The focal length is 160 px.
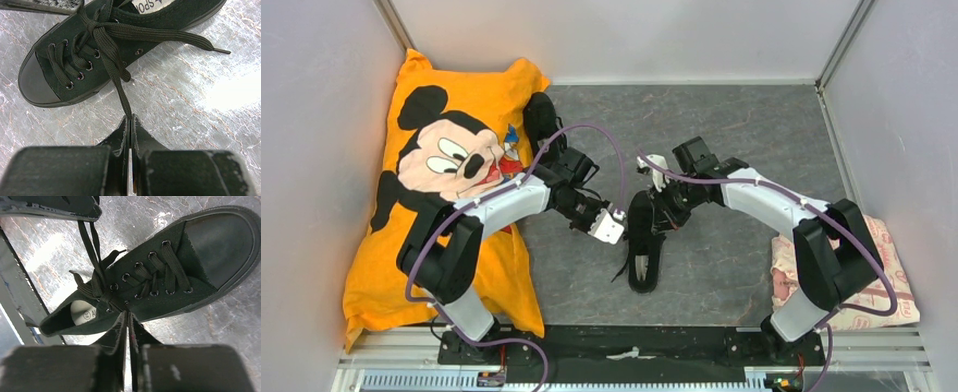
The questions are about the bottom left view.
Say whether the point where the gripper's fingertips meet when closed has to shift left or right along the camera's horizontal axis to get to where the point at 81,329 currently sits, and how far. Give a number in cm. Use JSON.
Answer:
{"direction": "left", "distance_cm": 5.7}

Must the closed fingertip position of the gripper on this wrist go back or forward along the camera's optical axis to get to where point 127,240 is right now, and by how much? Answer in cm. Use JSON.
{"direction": "forward", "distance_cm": 5.4}

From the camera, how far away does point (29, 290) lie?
0.304 m

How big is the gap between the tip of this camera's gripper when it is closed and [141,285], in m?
0.033

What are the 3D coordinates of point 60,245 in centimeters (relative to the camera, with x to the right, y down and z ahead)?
(-10.9, -7.7, 24.9)

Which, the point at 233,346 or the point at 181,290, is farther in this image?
the point at 233,346

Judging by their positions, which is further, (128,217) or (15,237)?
(15,237)

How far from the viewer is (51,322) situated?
198 mm

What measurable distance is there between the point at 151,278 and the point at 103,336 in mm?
80

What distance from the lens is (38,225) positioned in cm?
25.8

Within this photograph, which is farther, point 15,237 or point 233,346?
point 15,237

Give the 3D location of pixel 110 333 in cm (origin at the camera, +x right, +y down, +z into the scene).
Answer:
(-1.1, 2.3, 9.5)

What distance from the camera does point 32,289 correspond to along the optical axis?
0.301 meters

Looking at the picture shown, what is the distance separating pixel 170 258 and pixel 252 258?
62mm

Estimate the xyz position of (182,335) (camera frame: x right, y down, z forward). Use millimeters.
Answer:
(67, 53, 203)

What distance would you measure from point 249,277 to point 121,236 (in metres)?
0.151

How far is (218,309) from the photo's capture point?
0.179 m

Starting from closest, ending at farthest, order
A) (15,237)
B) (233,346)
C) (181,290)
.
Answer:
(181,290) < (233,346) < (15,237)

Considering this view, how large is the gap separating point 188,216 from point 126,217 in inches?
3.29

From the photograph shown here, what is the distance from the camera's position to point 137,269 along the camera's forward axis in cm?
15.2

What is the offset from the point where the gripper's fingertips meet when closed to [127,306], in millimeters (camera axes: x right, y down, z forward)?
(0, -8, 21)

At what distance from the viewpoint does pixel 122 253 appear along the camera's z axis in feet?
0.688

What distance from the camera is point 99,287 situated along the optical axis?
14.7 centimetres

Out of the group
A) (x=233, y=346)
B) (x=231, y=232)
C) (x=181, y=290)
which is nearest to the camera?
(x=231, y=232)

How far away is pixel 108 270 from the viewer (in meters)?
0.169

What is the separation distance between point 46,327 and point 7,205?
0.144 meters

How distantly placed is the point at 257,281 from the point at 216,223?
0.268 feet
